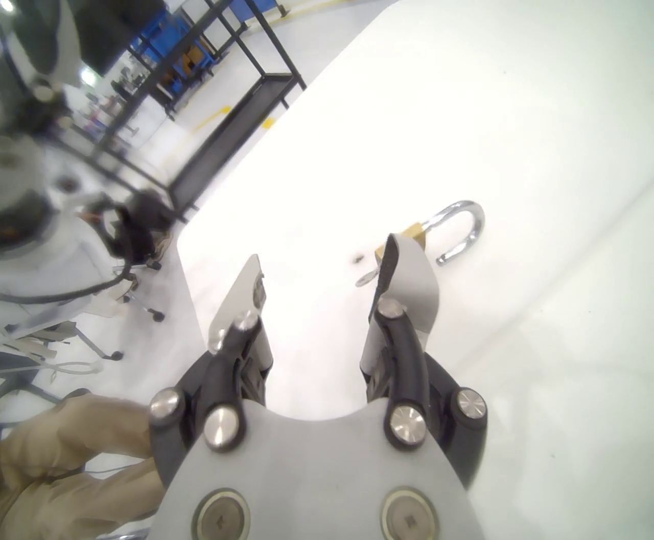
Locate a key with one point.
(367, 275)

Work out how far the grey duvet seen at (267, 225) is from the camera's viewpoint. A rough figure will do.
This photo doesn't show any grey duvet.

